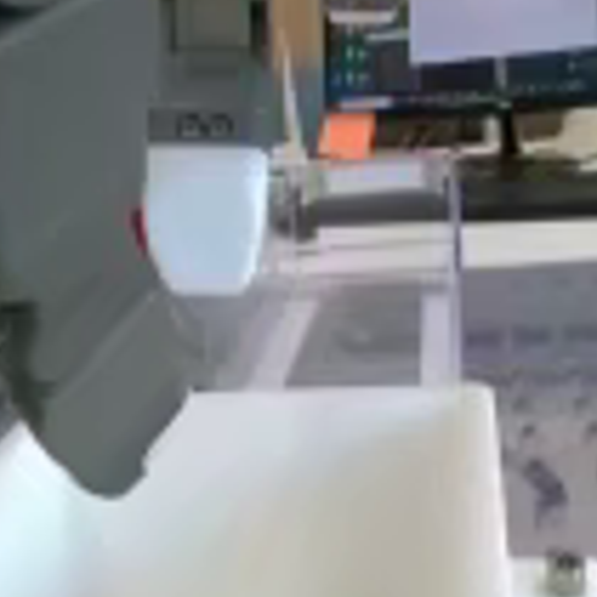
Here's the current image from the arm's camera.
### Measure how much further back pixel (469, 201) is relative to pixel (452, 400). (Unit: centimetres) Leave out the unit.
75.9

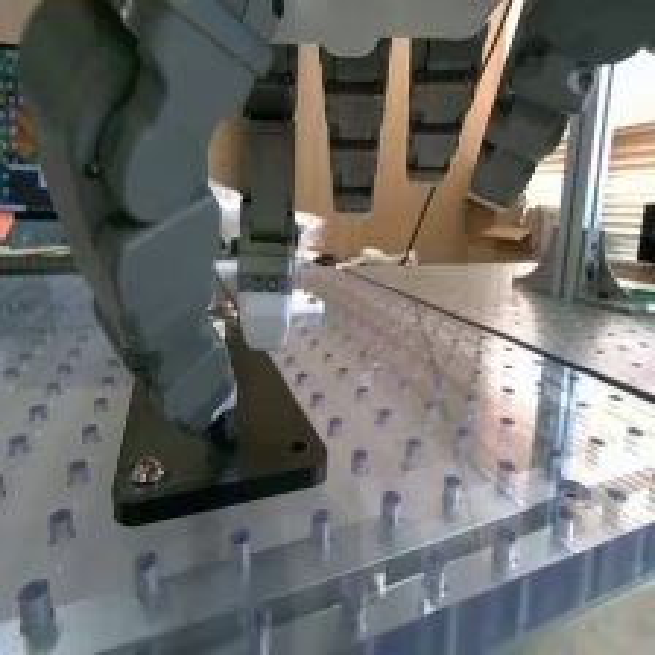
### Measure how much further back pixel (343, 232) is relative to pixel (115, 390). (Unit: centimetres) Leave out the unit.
263.5

